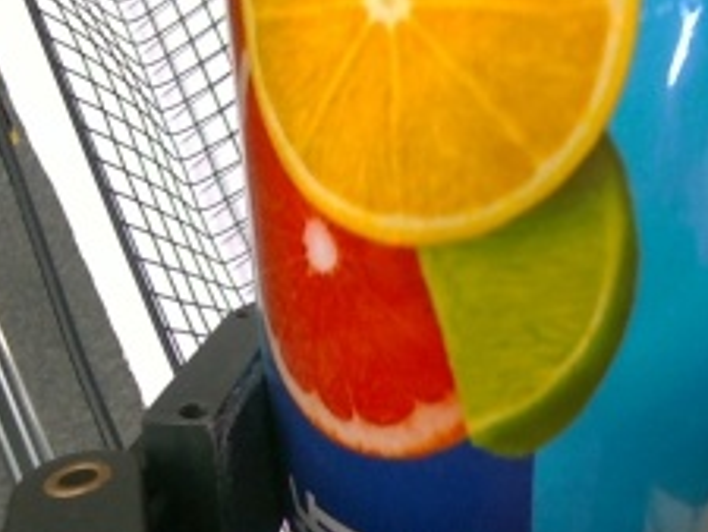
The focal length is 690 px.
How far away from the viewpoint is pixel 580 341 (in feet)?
0.173

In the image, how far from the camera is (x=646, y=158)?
48 mm

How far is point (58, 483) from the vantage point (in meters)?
0.070

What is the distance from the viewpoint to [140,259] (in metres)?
0.232

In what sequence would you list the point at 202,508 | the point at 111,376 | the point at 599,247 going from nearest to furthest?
the point at 599,247 < the point at 202,508 < the point at 111,376

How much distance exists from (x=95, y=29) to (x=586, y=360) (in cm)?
32.6

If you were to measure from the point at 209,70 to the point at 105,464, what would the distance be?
274 mm

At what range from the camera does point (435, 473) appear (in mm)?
59

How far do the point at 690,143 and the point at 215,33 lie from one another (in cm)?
30.2

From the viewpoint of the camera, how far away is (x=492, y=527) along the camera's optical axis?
59 millimetres

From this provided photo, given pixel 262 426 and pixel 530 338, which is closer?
pixel 530 338

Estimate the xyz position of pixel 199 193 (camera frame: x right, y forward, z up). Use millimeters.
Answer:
(-66, 311, 31)

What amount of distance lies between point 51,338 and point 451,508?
1213 millimetres

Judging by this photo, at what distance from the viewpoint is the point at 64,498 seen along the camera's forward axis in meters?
0.066

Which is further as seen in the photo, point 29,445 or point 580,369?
point 29,445

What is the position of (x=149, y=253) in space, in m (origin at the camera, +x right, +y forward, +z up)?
(-0.071, 0.252, 0.004)

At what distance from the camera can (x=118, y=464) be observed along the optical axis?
0.233 ft

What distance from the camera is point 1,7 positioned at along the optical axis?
1.241ft

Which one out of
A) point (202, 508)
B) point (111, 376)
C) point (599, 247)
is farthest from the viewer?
point (111, 376)

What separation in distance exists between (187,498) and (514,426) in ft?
0.121

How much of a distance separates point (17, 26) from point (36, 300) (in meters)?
0.908

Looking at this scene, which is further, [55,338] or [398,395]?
[55,338]

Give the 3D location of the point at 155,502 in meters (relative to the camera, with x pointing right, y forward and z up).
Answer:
(-0.020, 0.073, -0.025)
